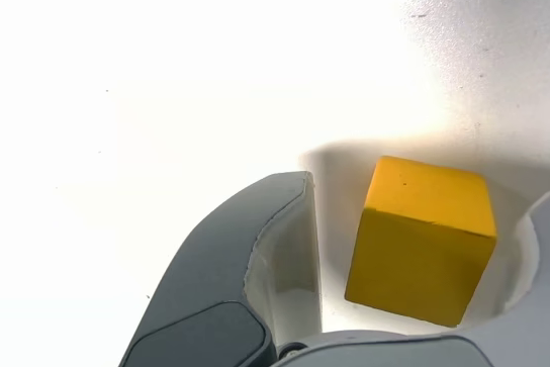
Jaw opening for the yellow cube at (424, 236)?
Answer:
4.0 cm
